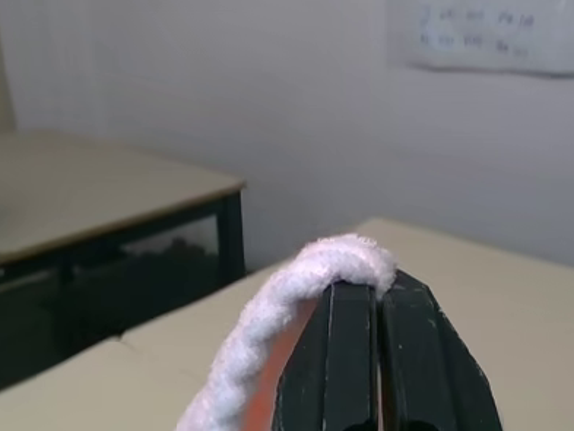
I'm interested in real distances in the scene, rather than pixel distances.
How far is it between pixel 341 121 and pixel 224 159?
48.5 centimetres

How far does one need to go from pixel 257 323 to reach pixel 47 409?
58.7cm

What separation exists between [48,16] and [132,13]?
51.2cm

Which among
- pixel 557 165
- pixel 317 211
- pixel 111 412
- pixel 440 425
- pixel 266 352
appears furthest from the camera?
pixel 317 211

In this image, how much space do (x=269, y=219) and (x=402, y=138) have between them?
55.3 cm

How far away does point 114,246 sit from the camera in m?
1.164

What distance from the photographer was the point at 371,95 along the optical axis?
138.3 centimetres

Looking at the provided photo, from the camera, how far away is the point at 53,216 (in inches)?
46.49

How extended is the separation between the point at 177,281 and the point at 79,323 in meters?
0.368

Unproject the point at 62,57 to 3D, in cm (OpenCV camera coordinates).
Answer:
(-87.1, -61.0, 226.2)

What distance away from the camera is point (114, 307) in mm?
1913

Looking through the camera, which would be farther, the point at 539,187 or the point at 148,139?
the point at 148,139

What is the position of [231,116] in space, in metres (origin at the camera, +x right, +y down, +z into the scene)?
(-0.166, -0.295, 1.735)

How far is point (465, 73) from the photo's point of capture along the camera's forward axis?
121.1cm

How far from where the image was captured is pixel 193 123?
186.1 cm

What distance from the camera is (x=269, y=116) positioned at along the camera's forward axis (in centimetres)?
163.1

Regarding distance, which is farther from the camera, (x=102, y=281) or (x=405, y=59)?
(x=102, y=281)

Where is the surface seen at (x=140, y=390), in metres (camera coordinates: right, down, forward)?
(-0.163, 0.197, 0.645)

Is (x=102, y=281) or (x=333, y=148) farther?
(x=102, y=281)

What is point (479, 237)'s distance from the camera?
1292 millimetres

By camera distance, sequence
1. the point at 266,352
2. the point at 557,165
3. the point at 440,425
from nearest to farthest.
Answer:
the point at 440,425, the point at 266,352, the point at 557,165

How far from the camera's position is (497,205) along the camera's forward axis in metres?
1.244

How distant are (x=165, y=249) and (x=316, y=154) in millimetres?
1039
